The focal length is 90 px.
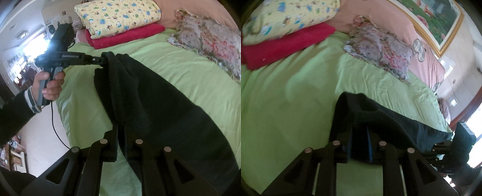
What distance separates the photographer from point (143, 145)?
69mm

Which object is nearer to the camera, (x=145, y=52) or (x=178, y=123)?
(x=178, y=123)

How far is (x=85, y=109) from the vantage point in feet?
0.651

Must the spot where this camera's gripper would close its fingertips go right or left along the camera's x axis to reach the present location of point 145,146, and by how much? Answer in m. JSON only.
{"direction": "right", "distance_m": 0.020}

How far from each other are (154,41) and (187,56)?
0.627ft

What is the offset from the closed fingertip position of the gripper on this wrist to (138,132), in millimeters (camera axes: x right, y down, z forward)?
(26, 13, 2)

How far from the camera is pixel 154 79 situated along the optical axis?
0.578 ft

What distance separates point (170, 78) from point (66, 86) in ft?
1.055

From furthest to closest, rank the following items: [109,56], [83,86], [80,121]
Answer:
[83,86], [109,56], [80,121]

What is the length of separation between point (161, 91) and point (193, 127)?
0.279ft

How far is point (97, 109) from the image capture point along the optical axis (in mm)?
190

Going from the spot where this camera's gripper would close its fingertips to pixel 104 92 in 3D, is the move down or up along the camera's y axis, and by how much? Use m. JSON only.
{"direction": "up", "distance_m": 0.051}

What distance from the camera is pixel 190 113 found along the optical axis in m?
0.112

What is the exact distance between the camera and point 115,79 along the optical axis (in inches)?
6.57

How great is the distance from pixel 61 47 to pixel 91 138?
8.14 inches

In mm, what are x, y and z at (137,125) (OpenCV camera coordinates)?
(27, 40, 137)

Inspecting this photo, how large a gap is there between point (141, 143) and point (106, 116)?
11.1 cm

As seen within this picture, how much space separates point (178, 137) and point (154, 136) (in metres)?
0.037

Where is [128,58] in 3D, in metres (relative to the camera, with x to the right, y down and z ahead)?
(0.025, -0.112, 0.235)

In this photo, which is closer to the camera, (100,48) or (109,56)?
(109,56)

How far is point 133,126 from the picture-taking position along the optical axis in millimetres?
136

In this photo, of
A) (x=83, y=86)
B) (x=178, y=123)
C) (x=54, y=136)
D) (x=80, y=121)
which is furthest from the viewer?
(x=54, y=136)

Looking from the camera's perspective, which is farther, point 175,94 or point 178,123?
point 175,94

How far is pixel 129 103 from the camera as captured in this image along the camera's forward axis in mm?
154

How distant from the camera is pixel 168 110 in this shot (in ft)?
0.430

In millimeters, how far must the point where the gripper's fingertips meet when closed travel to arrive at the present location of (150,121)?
47

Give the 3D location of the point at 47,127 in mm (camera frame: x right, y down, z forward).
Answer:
(-1097, 421, 1029)
